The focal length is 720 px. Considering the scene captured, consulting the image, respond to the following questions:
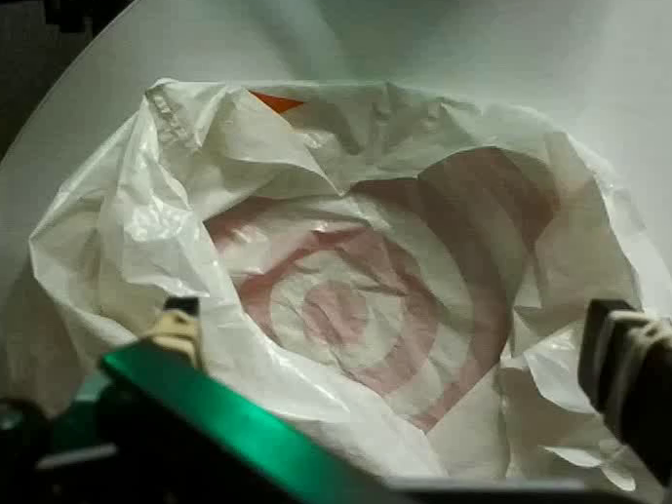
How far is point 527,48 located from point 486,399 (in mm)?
220

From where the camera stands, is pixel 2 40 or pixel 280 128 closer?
pixel 280 128

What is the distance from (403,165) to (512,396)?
158 millimetres

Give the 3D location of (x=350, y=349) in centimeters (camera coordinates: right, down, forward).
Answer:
(0.9, 6.5, 48.7)

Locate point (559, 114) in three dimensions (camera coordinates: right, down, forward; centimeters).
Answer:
(13.2, -8.3, 44.1)

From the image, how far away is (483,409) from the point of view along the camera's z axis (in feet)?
1.56

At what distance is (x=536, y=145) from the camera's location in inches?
16.74

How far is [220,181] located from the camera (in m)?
0.44

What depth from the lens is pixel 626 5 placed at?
0.42 meters

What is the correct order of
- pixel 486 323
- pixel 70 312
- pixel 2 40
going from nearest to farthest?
pixel 70 312 → pixel 486 323 → pixel 2 40

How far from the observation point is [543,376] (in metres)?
0.42

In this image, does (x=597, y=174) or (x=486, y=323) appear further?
(x=486, y=323)

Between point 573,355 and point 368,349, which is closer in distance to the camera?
point 573,355

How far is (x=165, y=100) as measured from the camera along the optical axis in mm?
406

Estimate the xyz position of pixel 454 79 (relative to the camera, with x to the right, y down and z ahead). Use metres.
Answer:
(0.072, -0.106, 0.443)

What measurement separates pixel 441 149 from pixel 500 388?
6.19 inches

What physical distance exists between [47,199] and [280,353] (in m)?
0.22

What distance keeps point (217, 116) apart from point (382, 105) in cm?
10.1

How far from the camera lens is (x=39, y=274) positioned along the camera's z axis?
37.6 cm

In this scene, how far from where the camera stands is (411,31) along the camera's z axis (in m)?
0.44

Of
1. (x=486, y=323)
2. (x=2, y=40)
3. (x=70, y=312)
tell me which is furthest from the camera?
(x=2, y=40)

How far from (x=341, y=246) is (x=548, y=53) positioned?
0.17 metres

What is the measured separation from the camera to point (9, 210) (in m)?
0.49
